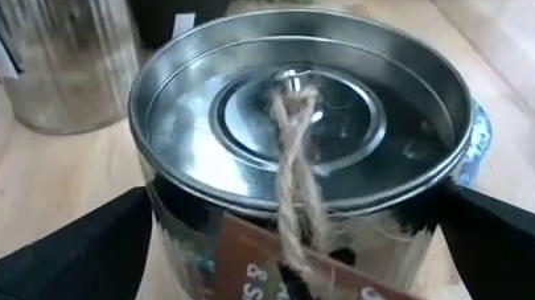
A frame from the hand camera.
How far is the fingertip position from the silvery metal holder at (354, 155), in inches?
0.9 in.

